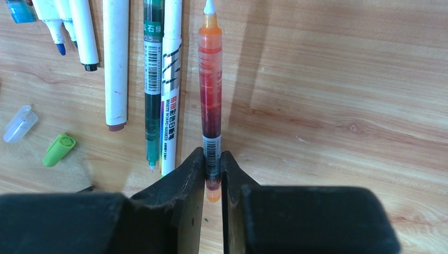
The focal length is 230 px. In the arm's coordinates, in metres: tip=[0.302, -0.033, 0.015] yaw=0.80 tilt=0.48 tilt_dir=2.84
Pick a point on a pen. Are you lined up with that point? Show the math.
Pen: at (171, 42)
Spot straight below the gripper: (214, 150)
Offset right in the image ~ -0.017 m
Offset up in the image ~ 0.070 m
Image right, in the arm's axes = (cos(yaw), sin(yaw)) = (cos(0.80), sin(0.80)) = (0.697, 0.717)
Image up, in the arm's axes = (-sin(yaw), cos(yaw)) = (-0.717, 0.697)
Move = offset right * image right + offset up * image up = -0.017 * (0.697, 0.717) + 0.070 * (-0.717, 0.697) = (-0.062, 0.037) m
Goal = tip + move = (0.302, -0.033) + (-0.062, 0.037) = (0.240, 0.004) m
Length of the move = sqrt((-0.062)**2 + 0.037**2) = 0.072 m
Lined up (within 0.02 m)? 0.072 >= 0.02, so no
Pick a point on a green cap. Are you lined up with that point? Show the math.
Green cap: at (64, 142)
Spot straight below the gripper: (214, 150)
Offset right in the image ~ -0.120 m
Offset up in the image ~ -0.005 m, ignoring height (the point only appears above the landing spot because of the viewpoint)
Image right, in the arm's axes = (cos(yaw), sin(yaw)) = (cos(0.80), sin(0.80)) = (0.697, 0.717)
Image up, in the arm's axes = (-sin(yaw), cos(yaw)) = (-0.717, 0.697)
Move = offset right * image right + offset up * image up = -0.120 * (0.697, 0.717) + (-0.005) * (-0.717, 0.697) = (-0.080, -0.090) m
Goal = tip + move = (0.302, -0.033) + (-0.080, -0.090) = (0.222, -0.123) m
Length of the move = sqrt((-0.080)**2 + (-0.090)**2) = 0.120 m
Lined up (within 0.02 m)? 0.120 >= 0.02, so no
